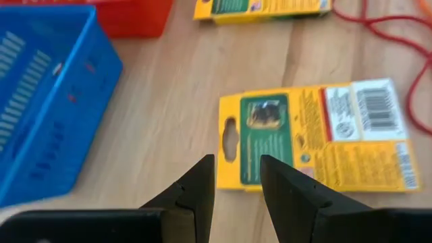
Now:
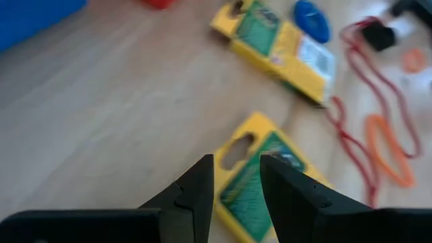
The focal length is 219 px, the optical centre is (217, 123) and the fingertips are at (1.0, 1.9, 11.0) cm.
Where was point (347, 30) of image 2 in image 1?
out of view
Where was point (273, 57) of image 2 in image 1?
[252, 6]
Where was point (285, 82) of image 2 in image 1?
[275, 17]
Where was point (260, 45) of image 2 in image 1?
[236, 6]
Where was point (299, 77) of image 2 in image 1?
[284, 5]
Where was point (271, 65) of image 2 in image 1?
[253, 13]
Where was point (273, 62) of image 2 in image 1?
[254, 9]
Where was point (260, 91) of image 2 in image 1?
[256, 40]
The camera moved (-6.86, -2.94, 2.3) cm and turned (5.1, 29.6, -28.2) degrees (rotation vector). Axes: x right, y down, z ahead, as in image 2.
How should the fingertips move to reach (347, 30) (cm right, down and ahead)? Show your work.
Same point in image 1: out of view, so can't triangulate
Depth: about 27.6 cm
Right of the camera: about 16.6 cm
Down from the camera: about -11.9 cm
Offset = (right, down, depth) - fingertips = (16.6, -11.9, 27.6) - (1.0, 1.9, 11.0) = (15.6, -13.8, 16.6) cm
Is that point where the fingertips would close? no
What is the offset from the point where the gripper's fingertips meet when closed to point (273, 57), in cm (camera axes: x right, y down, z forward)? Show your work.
Same point in image 1: (252, 6)
Lens distortion: small
With the camera's turn undone = (252, 6) rotated by (-5.1, -29.6, 28.2) degrees = (187, 32)
Shift in x = 187 - 273 = -86 px
Pixels from centre = 187 - 217 = -30 px
Depth = (focal length * move right - pixels from centre * move ahead) / shift = (219 * (-6.86) - (-30) * 2.3) / (-86) = (-1502.34 - (-69)) / (-86) = -1433.34 / (-86) = 16.7 cm
Right of the camera = (x - centre x) * depth / focal length = (273 - 217) * 16.7 / 219 = 4.3 cm
Down from the camera = (y - centre y) * depth / focal length = (57 - 123) * 16.7 / 219 = -5.0 cm
Offset = (right, down, depth) - fingertips = (4.3, -5.0, 16.7) - (1.0, 1.9, 11.0) = (3.3, -6.9, 5.7) cm
Is that point where the fingertips would close? no
